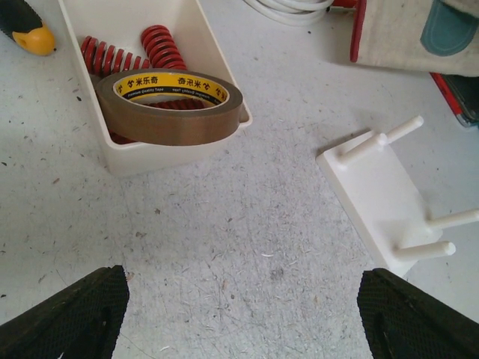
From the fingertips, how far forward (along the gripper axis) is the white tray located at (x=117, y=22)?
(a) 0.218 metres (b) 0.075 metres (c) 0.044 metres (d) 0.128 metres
(a) 0.218 metres
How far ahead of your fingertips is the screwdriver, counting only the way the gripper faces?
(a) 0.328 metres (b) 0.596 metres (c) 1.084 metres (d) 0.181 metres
(d) 0.181 metres
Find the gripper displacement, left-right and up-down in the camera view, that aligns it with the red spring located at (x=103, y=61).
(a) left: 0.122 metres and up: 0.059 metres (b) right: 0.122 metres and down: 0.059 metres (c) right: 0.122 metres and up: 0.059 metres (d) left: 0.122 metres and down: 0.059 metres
(a) left: 0.122 metres and up: 0.059 metres
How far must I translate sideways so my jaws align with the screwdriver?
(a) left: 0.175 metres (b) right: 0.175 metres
(a) left: 0.175 metres
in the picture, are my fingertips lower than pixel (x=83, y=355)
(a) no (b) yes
(a) no
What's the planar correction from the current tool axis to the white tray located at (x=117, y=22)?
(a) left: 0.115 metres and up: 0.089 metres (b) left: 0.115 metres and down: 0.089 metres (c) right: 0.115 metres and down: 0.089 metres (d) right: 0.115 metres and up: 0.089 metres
(a) left: 0.115 metres and up: 0.089 metres
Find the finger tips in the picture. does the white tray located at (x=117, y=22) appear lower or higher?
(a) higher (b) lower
(a) higher
